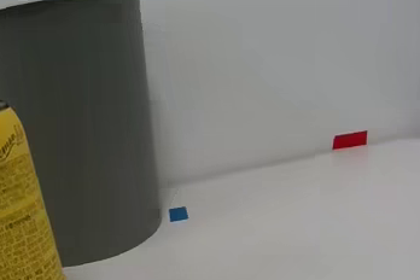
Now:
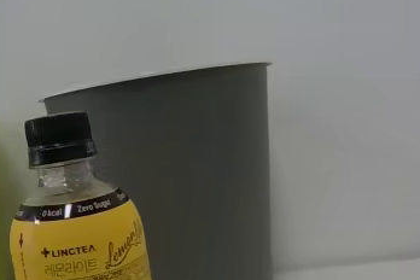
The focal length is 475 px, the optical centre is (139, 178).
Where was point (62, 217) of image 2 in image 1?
out of view
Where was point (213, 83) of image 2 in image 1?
[86, 8]
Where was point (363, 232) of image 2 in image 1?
[238, 144]
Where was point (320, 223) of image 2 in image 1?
[201, 139]
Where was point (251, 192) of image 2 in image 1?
[131, 109]
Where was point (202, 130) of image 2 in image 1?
[80, 53]
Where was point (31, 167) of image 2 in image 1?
out of view
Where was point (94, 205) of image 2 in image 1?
out of view
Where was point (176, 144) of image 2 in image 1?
[57, 67]
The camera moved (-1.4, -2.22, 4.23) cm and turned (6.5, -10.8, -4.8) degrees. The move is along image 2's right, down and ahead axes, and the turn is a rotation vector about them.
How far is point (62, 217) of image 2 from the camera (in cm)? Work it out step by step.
Same point in image 1: out of view, so can't triangulate
Depth ≈ 19.9 cm
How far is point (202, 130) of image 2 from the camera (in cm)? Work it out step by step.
Same point in image 1: (80, 53)
Lens distortion: small
With the camera's turn undone = (80, 53) rotated by (-6.5, 10.8, 4.8) degrees = (178, 109)
Disparity in x = 178 - 202 = -24 px
Pixels from centre = 178 - 139 = 39 px
Depth = (focal length * move right - pixels from centre * move ahead) / disparity = (475 * (-1.4) - 39 * 4.23) / (-24) = (-665 - 164.97) / (-24) = -829.97 / (-24) = 34.6 cm
